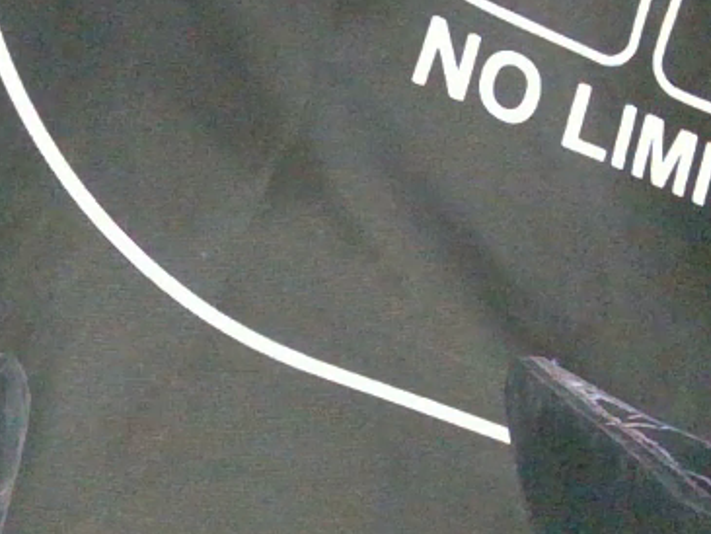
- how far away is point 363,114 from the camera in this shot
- 25.3 cm
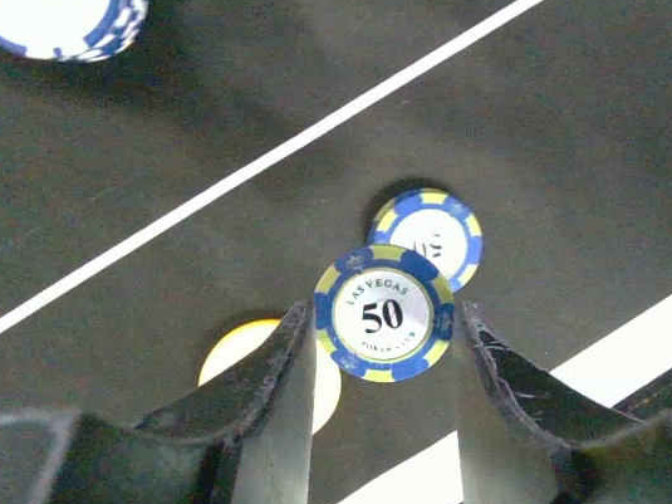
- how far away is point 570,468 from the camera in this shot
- 4.4 cm
